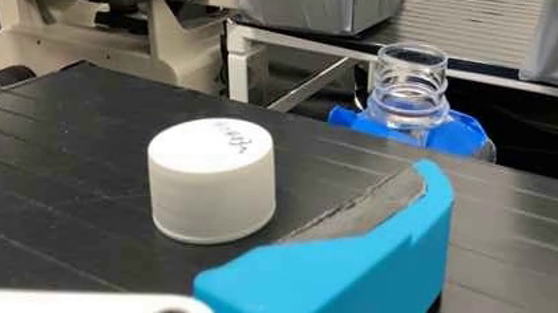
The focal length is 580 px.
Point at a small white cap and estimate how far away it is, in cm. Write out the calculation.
Pixel: (211, 165)
Opposite edges: (150, 184), (274, 177)
Size in the image = √((274 - 150)² + (184 - 177)²) = 124 px
True size ≈ 3.7 cm
Depth = focal length · true size / size in the image = 580 · 3.7 / 124 = 17.3 cm
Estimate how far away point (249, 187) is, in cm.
17.6
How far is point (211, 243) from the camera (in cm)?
17.9
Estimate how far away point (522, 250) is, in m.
0.178
